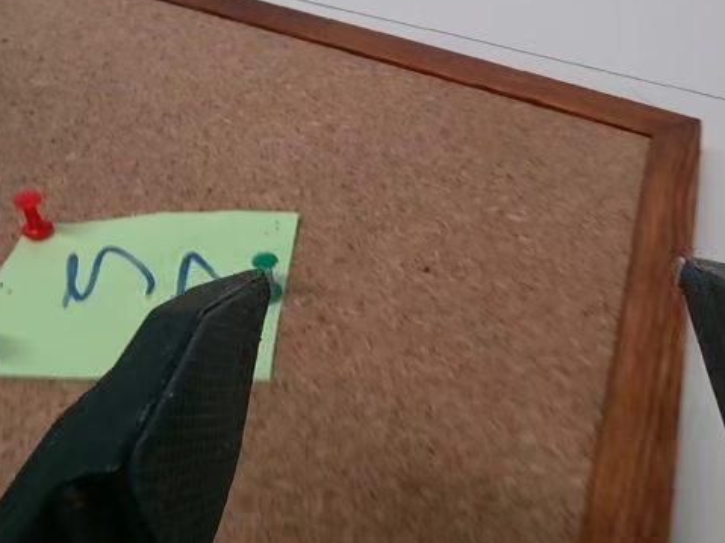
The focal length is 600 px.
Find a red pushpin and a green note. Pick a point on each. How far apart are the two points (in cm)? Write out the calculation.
Red pushpin: pixel (38, 229), depth ≈ 16.7 cm
Green note: pixel (41, 332), depth ≈ 14.7 cm
Gap across the image ≈ 2.9 cm
Depth gap = 16.7 - 14.7 = 2.0 cm
Total distance = √(gap across the image² + depth gap²) = √(2.9² + 2.0²) = 3.5 cm
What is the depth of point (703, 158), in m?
0.235
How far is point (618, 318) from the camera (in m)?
0.165
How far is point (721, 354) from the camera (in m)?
0.087
